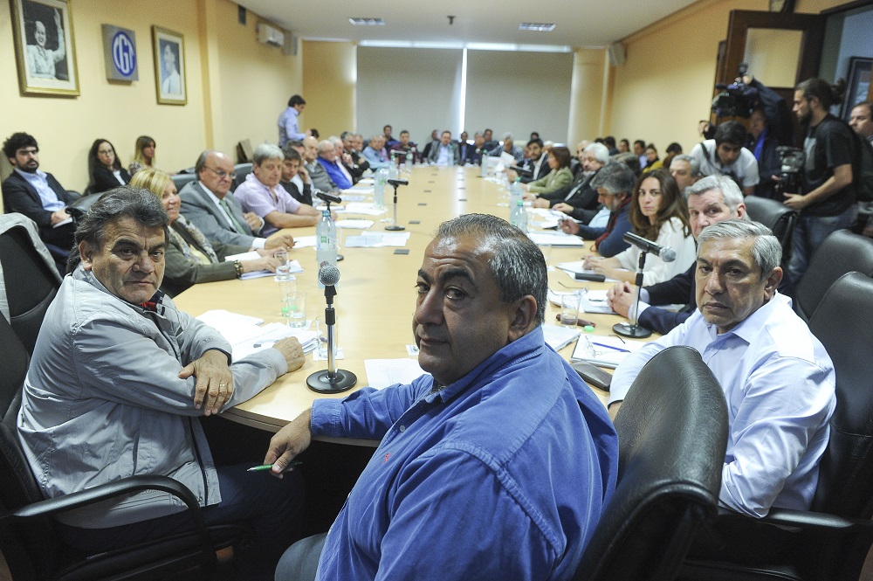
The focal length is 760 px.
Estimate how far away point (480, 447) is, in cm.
122.7
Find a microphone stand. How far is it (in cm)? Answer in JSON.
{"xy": [332, 373], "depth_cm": 188.4}
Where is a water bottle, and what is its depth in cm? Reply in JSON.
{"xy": [326, 239], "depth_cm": 296.9}
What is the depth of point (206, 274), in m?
2.60
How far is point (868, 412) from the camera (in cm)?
158.9
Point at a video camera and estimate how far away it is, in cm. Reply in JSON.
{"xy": [735, 97], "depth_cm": 436.1}
